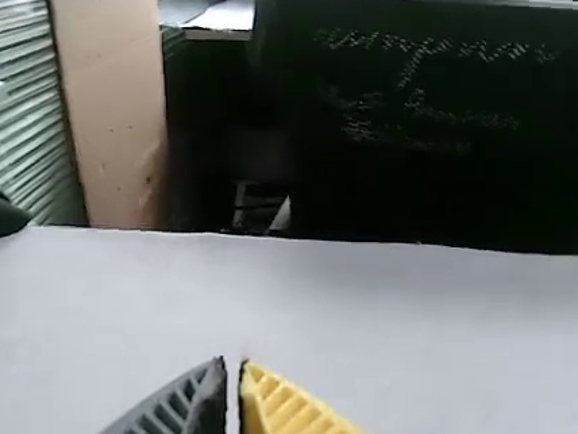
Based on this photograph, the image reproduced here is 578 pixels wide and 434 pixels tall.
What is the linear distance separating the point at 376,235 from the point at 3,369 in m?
0.41

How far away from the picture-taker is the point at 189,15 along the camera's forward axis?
173.3cm

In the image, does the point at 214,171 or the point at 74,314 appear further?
the point at 214,171

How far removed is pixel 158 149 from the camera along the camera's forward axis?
4.762 feet

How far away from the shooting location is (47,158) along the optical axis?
3.201ft

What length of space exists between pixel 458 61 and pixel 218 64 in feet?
4.30

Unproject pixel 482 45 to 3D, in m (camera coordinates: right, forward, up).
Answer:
(0.159, 0.515, 0.140)

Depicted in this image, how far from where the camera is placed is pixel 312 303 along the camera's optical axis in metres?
0.41

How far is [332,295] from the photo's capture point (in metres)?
0.42

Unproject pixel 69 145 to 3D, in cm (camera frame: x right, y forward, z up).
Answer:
(-37.2, 103.1, 12.1)

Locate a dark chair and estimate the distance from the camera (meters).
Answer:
(459,112), 0.557 meters

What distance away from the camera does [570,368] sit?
351 millimetres

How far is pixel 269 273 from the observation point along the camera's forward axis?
0.44m

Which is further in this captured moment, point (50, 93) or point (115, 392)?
point (50, 93)

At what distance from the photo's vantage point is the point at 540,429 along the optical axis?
0.31 m

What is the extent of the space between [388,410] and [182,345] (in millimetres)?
129

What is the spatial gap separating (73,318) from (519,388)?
0.27 metres

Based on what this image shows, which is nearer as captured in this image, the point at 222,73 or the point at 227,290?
the point at 227,290
